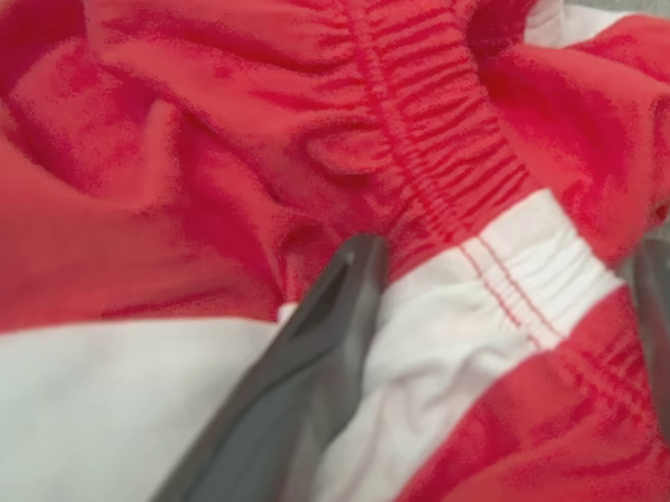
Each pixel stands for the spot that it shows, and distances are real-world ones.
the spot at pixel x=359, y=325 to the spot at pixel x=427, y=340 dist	1.1 cm
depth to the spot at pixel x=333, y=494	9.1 cm
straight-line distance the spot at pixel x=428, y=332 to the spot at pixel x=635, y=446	3.4 cm
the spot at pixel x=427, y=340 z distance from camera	9.6 cm
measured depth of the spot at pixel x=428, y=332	9.7 cm
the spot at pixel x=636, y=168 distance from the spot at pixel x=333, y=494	6.9 cm
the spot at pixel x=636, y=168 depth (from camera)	9.9 cm
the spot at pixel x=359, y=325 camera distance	9.4 cm
